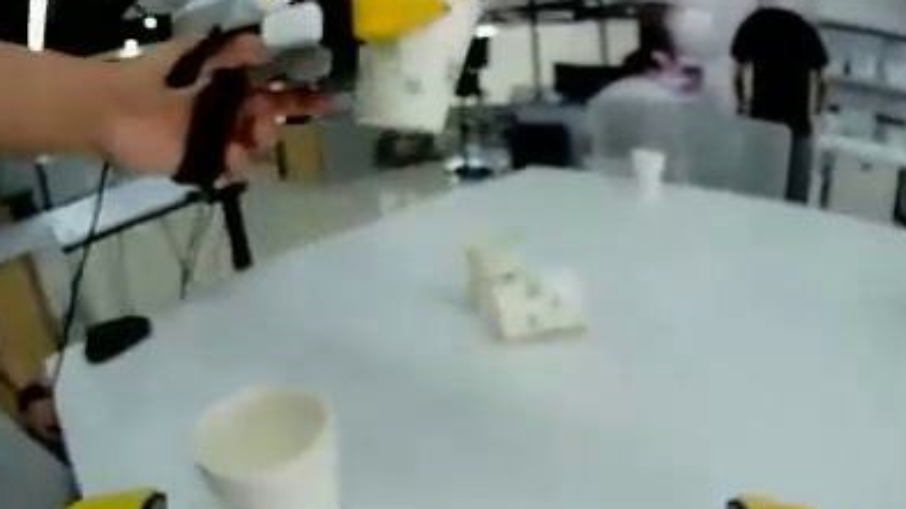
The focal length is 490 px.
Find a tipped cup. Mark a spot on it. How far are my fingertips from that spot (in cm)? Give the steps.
Where the fingertips would meet: at (481, 485), depth ≈ 12.8 cm
Tipped cup: at (526, 293), depth ≈ 44.3 cm
Forward = object depth − fingertip depth = 44.3 − 12.8 = 31.5 cm
Right of the fingertips ≈ 6.7 cm
Down from the fingertips ≈ -4.8 cm
Total distance = √(forward² + right² + down²) = √(31.5² + 6.7² + (-4.8)²) = 32.6 cm
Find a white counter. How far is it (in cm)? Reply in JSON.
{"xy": [761, 397], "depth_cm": 33.7}
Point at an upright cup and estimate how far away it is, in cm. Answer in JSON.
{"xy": [282, 477], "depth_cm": 19.7}
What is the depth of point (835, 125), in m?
3.080
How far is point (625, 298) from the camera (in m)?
0.528
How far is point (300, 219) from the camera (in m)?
4.060
